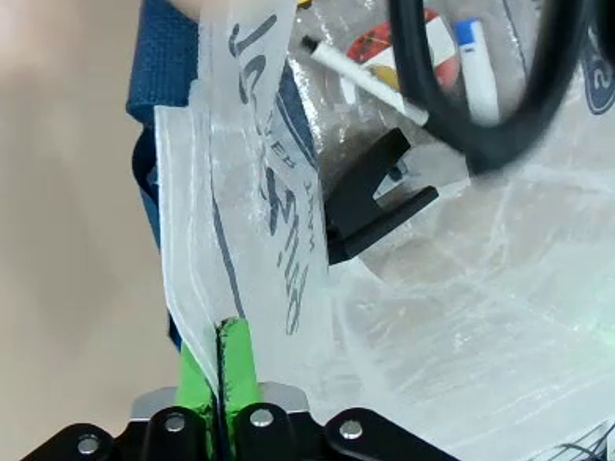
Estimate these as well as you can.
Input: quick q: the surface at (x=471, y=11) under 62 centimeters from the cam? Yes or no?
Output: yes
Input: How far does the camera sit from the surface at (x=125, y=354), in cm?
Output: 37.2
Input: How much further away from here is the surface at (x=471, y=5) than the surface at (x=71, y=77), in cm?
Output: 5.0
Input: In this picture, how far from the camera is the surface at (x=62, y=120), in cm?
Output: 33.1
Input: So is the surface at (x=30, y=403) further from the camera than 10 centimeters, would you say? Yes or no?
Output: yes
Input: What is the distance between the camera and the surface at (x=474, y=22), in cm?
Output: 37.9
